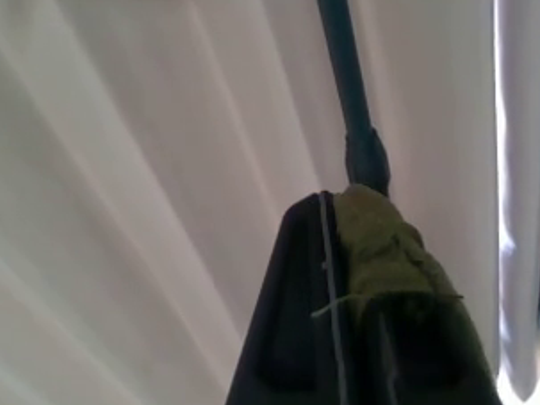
From the point at x=72, y=313, how far is the point at x=175, y=107 (centimeters)? Answer in JSON. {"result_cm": 39.3}
I'd like to know which is nearer the camera: the point at x=175, y=107 or the point at x=72, y=313. Answer in JSON. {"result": "point at x=175, y=107"}
Between the point at x=243, y=33 and the point at x=72, y=161, how far is it (centimeters)? Answer in JSON. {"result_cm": 26.9}
Depth estimate for the point at x=243, y=33, please. (in centimeters) Answer in JSON. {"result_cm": 61.8}
Compute the depth of the point at x=49, y=61 in camera coordinates. (in centimeters) Answer in JSON. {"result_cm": 60.4}
I want to know how far the point at x=125, y=293 is from the point at x=49, y=61. (in centimeters) Answer in JSON. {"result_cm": 40.2}
I'd like the distance from the camera to the point at x=72, y=161. (in centimeters) Answer in JSON. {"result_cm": 72.7}
